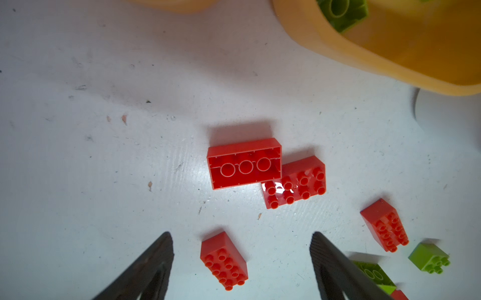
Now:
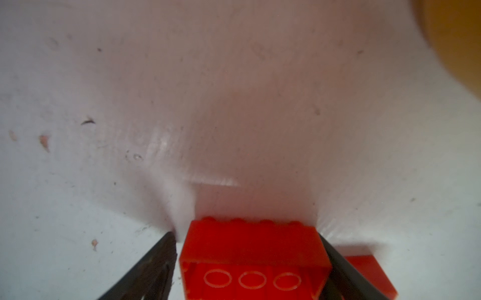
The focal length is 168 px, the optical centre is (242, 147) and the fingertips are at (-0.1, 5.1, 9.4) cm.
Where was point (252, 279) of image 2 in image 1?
[245, 166]
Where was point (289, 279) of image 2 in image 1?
[264, 162]
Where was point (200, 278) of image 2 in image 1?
[219, 171]
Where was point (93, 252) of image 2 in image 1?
[149, 192]
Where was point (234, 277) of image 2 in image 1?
[236, 167]
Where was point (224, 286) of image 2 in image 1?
[232, 175]
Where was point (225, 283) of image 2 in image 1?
[232, 173]
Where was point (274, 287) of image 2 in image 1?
[258, 170]
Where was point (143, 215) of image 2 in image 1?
[178, 156]
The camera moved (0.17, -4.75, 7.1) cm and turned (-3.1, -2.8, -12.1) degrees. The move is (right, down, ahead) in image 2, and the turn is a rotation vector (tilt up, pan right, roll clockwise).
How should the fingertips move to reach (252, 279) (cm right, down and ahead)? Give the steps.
Same point in image 1: (245, 166)
Lens distortion: small
Without the rotation = (245, 166) rotated by (3.1, 2.8, 12.1) degrees = (250, 158)
Disparity in y = 158 − 279 = -121 px
Pixels from centre = 158 − 147 = 11 px
Depth = (focal length × move down − pixels from centre × move ahead) ÷ disparity = (168 × (-4.75) − 11 × 7.1) ÷ (-121) = (-798 − 78.1) ÷ (-121) = -876.1 ÷ (-121) = 7.2 cm
Right of the camera ≈ 0.5 cm
Down from the camera ≈ 5.3 cm
From the fingertips = (right, down, depth) − fingertips = (0.5, 5.3, 7.2) − (-0.1, 5.1, 9.4) = (0.6, 0.2, -2.2) cm
Is that point where the fingertips would close? yes
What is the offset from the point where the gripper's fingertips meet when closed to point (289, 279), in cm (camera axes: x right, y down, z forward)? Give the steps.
Same point in image 1: (264, 162)
Lens distortion: small
Without the rotation = (264, 162) rotated by (3.1, 2.8, 12.1) degrees = (270, 158)
Disparity in y = 158 − 279 = -121 px
Pixels from centre = 158 − 147 = 11 px
Depth = (focal length × move down − pixels from centre × move ahead) ÷ disparity = (168 × (-4.75) − 11 × 7.1) ÷ (-121) = (-798 − 78.1) ÷ (-121) = -876.1 ÷ (-121) = 7.2 cm
Right of the camera ≈ 2.0 cm
Down from the camera ≈ 5.3 cm
From the fingertips = (right, down, depth) − fingertips = (2.0, 5.3, 7.2) − (-0.1, 5.1, 9.4) = (2.1, 0.2, -2.2) cm
Is that point where the fingertips would close? maybe
